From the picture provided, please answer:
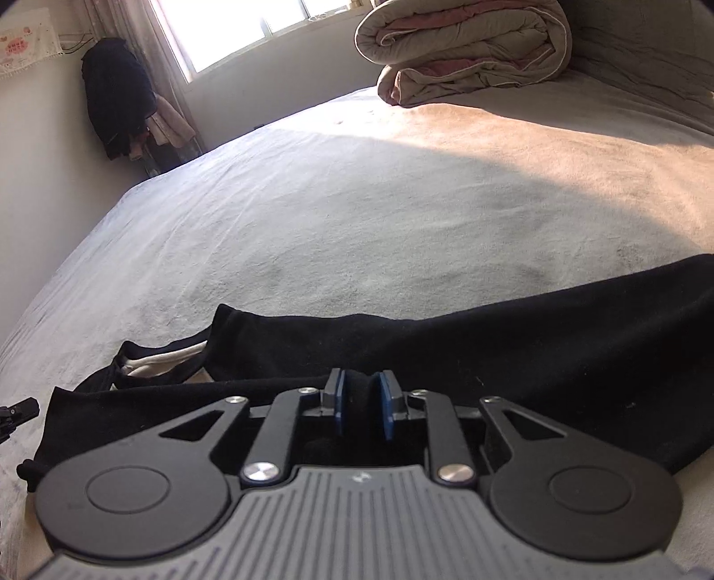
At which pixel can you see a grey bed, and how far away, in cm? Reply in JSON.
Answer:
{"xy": [357, 201], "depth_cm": 34.9}

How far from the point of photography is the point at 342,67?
5.966 feet

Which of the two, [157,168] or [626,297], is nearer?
[626,297]

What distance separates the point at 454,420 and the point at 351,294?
16.9 cm

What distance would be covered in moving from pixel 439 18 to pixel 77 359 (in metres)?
0.911

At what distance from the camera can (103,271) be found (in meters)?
0.583

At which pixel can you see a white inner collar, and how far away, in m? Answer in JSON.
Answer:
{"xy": [165, 362], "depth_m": 0.246}

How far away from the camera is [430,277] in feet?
0.738

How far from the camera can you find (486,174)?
303mm

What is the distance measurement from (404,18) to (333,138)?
33.5 centimetres

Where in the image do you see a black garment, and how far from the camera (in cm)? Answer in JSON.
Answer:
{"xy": [513, 353], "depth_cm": 15.8}

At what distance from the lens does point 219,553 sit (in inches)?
1.38

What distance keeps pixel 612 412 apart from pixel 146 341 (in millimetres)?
391

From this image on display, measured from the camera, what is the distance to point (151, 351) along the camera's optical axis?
0.911ft

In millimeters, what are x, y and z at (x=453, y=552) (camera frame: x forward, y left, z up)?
(37, -14, -38)

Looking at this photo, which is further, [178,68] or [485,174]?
[178,68]

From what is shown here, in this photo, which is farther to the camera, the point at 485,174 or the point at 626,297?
the point at 485,174

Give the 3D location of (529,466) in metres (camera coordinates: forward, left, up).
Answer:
(0.054, -0.034, -0.034)

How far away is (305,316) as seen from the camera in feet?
0.754

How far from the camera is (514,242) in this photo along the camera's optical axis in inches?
8.71
